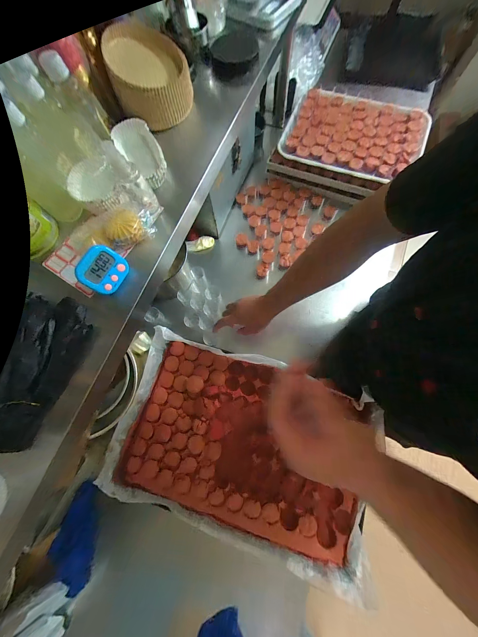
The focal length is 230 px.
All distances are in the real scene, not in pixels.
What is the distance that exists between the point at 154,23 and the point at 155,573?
1469 millimetres

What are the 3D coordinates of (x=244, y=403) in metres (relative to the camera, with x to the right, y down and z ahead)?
(0.016, 0.231, 0.616)

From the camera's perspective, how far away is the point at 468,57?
1.284m

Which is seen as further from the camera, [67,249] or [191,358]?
[191,358]

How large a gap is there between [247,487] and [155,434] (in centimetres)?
26.4

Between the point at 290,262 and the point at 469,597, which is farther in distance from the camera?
the point at 290,262

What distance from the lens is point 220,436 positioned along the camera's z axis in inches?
23.12

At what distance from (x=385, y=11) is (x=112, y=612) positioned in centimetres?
287.9

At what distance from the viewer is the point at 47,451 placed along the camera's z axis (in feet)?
1.369

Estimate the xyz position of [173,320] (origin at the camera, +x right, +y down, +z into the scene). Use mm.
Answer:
(-212, 7, 737)

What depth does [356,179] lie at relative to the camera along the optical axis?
693 mm

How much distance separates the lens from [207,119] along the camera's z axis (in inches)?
28.29

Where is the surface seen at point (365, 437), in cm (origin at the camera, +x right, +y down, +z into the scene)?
(11.2, 10.6, 20.2)

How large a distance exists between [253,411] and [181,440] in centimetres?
19.7

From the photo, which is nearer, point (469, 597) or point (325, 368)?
point (469, 597)

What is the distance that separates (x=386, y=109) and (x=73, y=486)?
1.401 meters

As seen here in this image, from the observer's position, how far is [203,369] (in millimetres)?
623

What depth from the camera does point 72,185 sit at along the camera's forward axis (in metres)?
0.365

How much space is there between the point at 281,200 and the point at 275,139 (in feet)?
1.132

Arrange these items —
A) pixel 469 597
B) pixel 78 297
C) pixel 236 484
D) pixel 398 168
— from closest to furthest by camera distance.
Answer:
pixel 469 597, pixel 78 297, pixel 236 484, pixel 398 168

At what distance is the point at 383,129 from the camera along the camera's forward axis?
2.303 feet

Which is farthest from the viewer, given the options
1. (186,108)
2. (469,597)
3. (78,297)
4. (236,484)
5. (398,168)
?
(398,168)

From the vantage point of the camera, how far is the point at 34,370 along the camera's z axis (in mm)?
337
